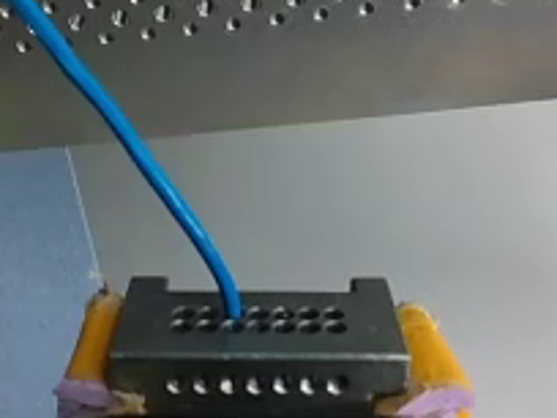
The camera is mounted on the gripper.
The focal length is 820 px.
Seen from the camera, the surface at 550,402 lies at a depth of 76.4 centimeters.
The grey metal connector located at 249,345 is at a depth of 11.3 centimeters.
Behind the surface at 339,340, at a greater camera distance, sits the surface at 334,28, by 26.1 centimeters.
The grey metal connector located at 249,345 lies at a distance from the surface at 539,367 of about 70.1 centimeters.
The picture puts the surface at 547,23 at a depth of 37.5 centimeters.
In this photo, of the surface at 539,367 and the surface at 184,367, the one closer to the camera is the surface at 184,367.
